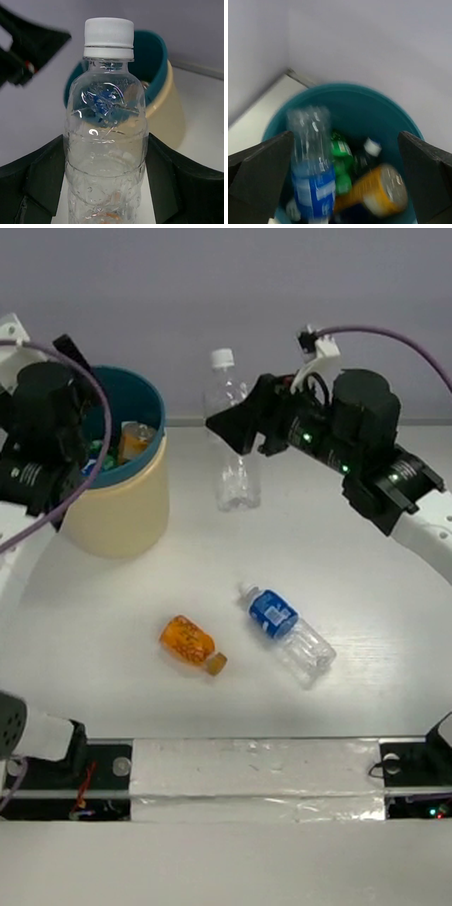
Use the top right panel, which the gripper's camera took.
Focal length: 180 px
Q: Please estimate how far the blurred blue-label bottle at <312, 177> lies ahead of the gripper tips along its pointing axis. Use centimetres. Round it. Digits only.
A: 1
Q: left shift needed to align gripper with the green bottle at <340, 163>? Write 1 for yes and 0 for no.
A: 1
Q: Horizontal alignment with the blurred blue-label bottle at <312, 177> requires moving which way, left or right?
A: left
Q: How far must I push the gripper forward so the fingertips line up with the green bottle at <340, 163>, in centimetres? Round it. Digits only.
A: 6
